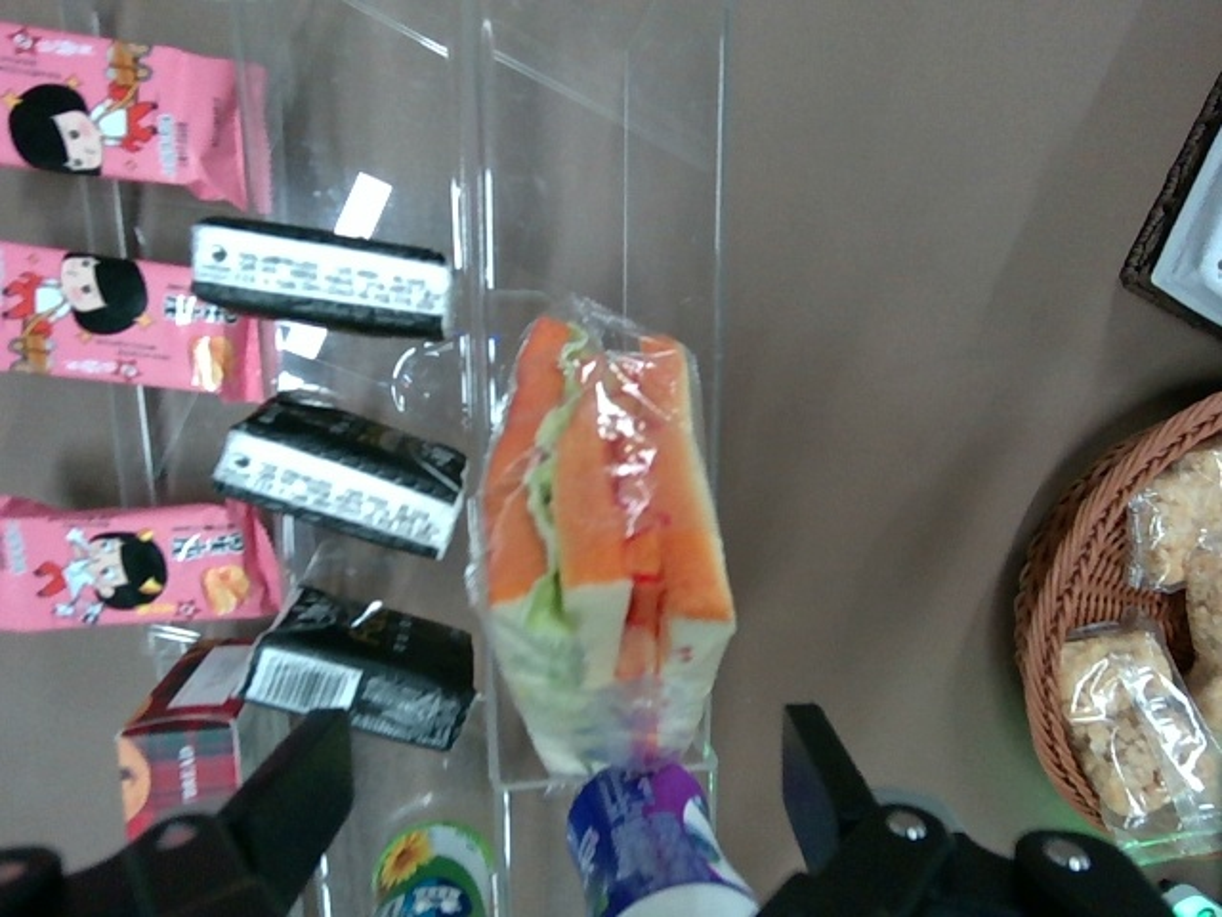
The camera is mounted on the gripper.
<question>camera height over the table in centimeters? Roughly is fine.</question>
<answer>approx. 38 cm</answer>
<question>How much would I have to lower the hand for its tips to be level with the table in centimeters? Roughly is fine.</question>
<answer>approx. 24 cm</answer>
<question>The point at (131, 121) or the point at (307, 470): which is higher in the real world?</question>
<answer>the point at (307, 470)</answer>
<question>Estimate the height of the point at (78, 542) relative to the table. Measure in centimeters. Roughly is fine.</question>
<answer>approx. 7 cm</answer>
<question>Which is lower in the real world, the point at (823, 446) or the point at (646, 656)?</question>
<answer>the point at (823, 446)</answer>
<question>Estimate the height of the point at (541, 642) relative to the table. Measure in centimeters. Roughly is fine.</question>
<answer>approx. 25 cm</answer>
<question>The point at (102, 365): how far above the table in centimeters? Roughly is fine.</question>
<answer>approx. 7 cm</answer>
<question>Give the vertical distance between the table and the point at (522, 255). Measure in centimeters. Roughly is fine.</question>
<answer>approx. 0 cm</answer>
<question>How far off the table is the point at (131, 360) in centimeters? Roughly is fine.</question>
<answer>approx. 7 cm</answer>
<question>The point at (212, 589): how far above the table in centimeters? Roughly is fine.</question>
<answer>approx. 7 cm</answer>
